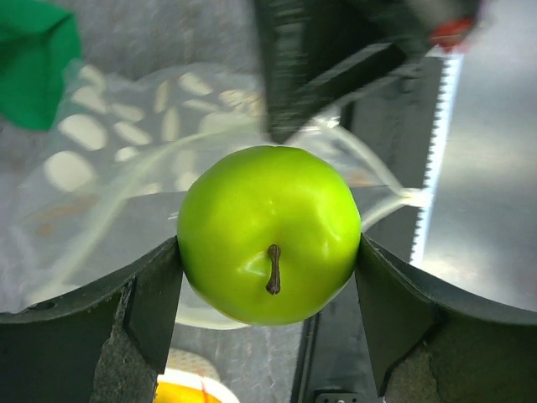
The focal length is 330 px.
Give your best guess for how wide the green apple is. Report lengths in inches. Just the number.
2.8

